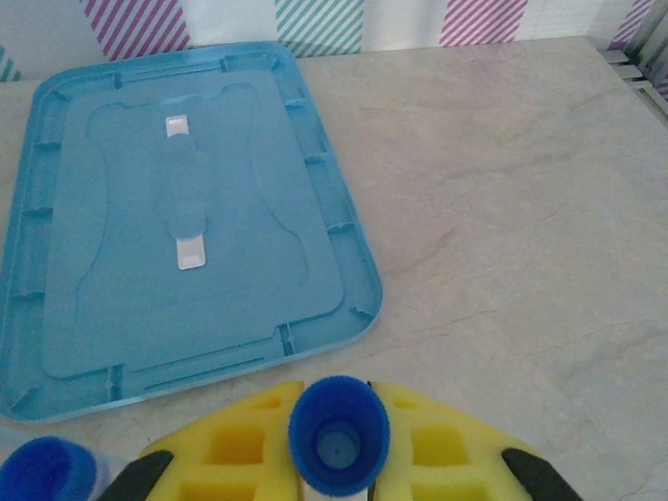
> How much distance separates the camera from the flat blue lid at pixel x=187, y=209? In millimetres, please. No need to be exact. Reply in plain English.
From the lens, the flat blue lid at pixel x=187, y=209 is about 316mm away.
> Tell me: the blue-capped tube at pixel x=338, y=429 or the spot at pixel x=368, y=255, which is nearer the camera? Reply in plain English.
Between the blue-capped tube at pixel x=338, y=429 and the spot at pixel x=368, y=255, the one more in the foreground is the blue-capped tube at pixel x=338, y=429.
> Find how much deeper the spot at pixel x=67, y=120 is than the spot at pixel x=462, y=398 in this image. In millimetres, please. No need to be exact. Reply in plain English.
The difference in camera distance, the spot at pixel x=67, y=120 minus the spot at pixel x=462, y=398, is 121mm.
